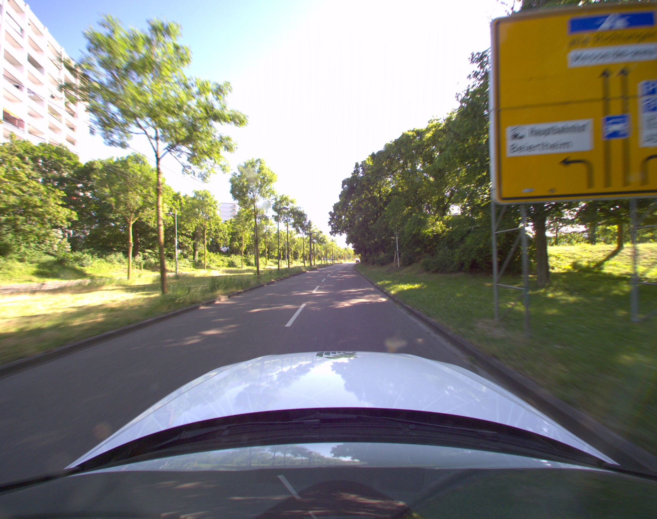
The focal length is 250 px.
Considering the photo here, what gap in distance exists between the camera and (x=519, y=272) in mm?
12519

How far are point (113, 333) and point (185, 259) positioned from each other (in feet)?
140

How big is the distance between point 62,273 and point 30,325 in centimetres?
2515

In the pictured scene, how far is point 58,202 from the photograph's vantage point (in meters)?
21.0

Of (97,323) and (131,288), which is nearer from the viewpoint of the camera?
(97,323)

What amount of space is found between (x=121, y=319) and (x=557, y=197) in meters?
9.12

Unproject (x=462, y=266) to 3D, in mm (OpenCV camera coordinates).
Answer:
(6809, 461, 12968)

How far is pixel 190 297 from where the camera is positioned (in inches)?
318

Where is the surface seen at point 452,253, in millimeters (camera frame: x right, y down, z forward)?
(6854, -268, 14126)

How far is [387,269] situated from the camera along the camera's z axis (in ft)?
62.6

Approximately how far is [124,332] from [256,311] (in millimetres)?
3104

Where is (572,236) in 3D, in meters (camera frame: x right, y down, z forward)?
(48.23, -4.29, 49.60)

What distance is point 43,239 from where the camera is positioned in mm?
22995

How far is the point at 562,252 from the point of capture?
1561 centimetres

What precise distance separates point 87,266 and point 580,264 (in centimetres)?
4069

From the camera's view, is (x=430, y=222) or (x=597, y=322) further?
(x=430, y=222)

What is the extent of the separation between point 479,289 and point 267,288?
10.3 m

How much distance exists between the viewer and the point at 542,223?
8.82m

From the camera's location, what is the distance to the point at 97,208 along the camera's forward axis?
3222cm

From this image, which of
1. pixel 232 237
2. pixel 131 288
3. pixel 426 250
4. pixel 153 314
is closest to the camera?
pixel 153 314

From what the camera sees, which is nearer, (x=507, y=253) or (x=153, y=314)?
(x=153, y=314)

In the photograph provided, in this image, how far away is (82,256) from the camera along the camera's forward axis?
2351 cm

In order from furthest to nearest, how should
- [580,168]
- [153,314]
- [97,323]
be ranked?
[153,314]
[97,323]
[580,168]
